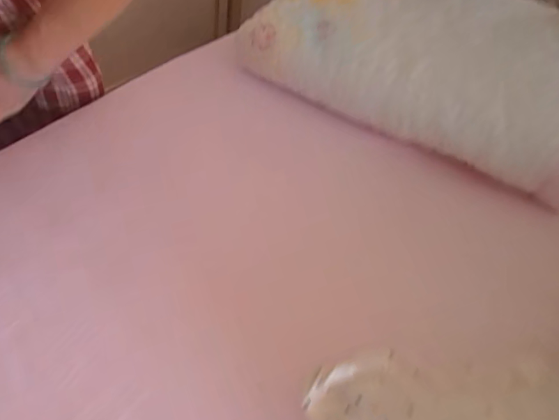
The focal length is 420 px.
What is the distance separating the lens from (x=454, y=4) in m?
0.685

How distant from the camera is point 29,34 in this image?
18.53 inches

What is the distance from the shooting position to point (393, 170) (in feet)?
1.953

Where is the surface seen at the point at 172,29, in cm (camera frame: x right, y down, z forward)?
(-31.5, -52.7, 123.5)

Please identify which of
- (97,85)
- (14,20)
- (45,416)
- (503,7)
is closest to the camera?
(45,416)

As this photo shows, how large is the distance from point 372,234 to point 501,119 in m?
0.210

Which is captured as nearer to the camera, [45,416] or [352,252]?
[45,416]

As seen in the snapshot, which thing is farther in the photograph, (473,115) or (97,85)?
(97,85)

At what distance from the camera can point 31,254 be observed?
42.0 centimetres

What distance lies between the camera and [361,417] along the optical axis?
0.309m

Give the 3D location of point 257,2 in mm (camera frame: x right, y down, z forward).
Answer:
(-70, -635, 1316)

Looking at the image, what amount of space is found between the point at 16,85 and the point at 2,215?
17.2 centimetres

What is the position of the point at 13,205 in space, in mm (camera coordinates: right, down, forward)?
(-299, -5, 451)

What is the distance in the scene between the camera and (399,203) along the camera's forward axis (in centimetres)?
60.0

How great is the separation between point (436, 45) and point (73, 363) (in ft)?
1.998

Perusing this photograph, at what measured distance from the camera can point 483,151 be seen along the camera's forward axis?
54.3 centimetres

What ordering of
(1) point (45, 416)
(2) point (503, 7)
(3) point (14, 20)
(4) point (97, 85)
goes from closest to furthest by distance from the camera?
1. (1) point (45, 416)
2. (3) point (14, 20)
3. (4) point (97, 85)
4. (2) point (503, 7)

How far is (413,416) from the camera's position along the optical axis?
296mm

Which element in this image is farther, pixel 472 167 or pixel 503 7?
pixel 503 7

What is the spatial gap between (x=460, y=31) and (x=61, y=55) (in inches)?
21.50

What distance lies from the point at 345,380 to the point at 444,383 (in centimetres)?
7.3

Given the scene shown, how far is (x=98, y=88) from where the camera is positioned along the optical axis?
60.7 centimetres

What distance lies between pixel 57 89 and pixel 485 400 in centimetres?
61.6
